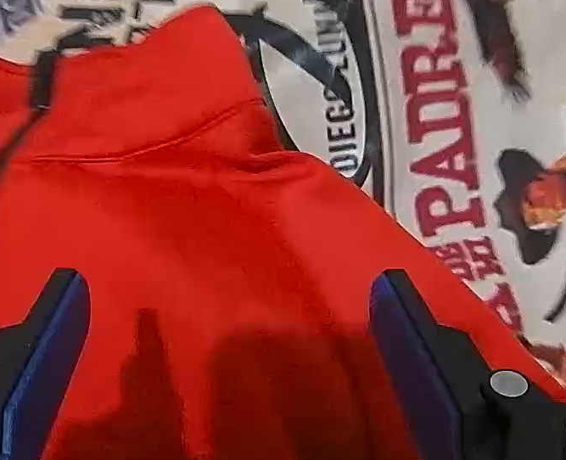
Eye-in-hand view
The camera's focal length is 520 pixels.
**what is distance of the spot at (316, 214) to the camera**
Approx. 7.8 inches.

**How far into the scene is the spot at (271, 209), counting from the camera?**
Approx. 7.8 inches.

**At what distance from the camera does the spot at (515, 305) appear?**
Approx. 9.0 inches.

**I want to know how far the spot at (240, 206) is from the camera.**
Approx. 7.8 inches.

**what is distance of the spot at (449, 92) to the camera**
Approx. 9.6 inches.

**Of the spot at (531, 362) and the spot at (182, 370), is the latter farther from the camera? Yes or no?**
No.

